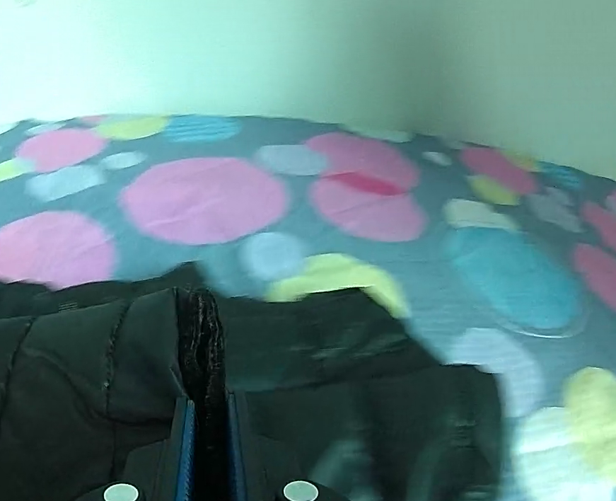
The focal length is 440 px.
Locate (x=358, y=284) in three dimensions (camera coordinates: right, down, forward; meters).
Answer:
(0.039, 0.025, 0.330)

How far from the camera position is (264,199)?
40.7 centimetres

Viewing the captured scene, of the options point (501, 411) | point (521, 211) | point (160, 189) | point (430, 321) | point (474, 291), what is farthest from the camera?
point (521, 211)

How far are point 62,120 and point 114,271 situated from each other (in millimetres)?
374

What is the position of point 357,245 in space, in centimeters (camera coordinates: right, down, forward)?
(4.2, -0.4, 37.1)

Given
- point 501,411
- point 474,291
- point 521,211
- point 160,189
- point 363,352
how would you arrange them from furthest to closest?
1. point 521,211
2. point 160,189
3. point 474,291
4. point 363,352
5. point 501,411

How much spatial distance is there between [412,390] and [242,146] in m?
0.372

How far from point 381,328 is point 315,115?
0.434 m

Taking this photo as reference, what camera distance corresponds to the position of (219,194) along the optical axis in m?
0.403

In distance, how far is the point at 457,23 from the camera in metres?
0.557

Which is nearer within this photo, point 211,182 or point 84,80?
point 211,182

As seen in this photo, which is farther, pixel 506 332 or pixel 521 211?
pixel 521 211

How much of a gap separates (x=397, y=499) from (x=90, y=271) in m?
0.261

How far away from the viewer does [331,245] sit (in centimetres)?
36.5

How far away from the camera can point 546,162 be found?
67.1 centimetres

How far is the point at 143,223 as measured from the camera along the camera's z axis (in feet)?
1.155

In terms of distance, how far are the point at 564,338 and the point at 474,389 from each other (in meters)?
0.173

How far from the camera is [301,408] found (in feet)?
0.650

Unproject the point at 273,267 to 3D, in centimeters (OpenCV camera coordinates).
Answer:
(-2.6, 1.3, 33.0)

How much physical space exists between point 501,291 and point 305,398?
0.762 ft

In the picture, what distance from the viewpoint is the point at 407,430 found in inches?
7.35

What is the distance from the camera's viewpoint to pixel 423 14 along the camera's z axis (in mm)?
547

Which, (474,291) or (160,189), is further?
(160,189)
